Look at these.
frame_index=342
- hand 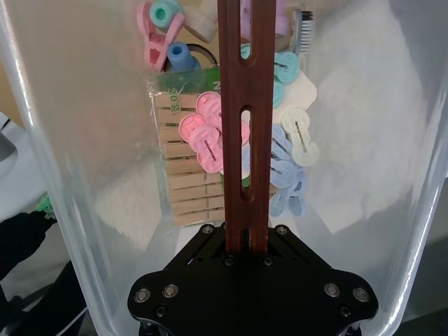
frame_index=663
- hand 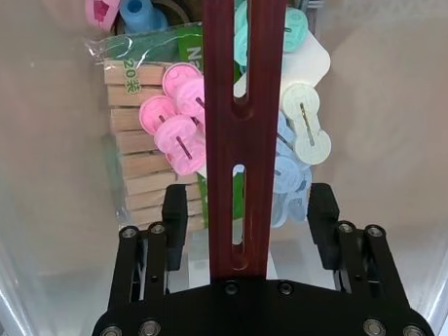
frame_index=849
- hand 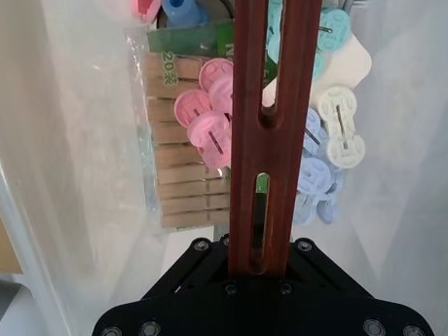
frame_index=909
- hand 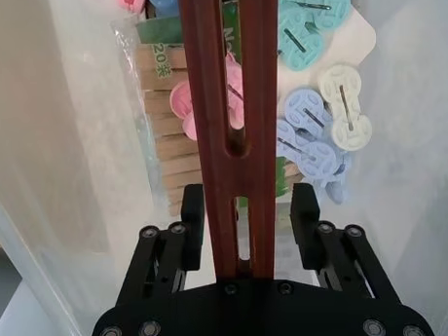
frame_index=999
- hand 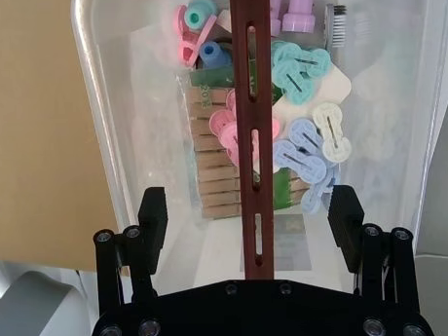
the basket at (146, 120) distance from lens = 38.5 cm
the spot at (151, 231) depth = 16.1 cm
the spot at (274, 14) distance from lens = 31.6 cm
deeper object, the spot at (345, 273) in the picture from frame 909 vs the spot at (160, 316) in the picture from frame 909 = the spot at (345, 273) in the picture from frame 909
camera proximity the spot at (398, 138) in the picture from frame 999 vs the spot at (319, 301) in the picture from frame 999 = the spot at (319, 301) in the picture from frame 999
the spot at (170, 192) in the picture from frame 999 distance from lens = 42.8 cm
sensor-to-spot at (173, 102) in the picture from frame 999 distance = 37.1 cm
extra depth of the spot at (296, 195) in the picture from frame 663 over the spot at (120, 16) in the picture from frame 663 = 5.6 cm
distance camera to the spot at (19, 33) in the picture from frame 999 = 39.9 cm
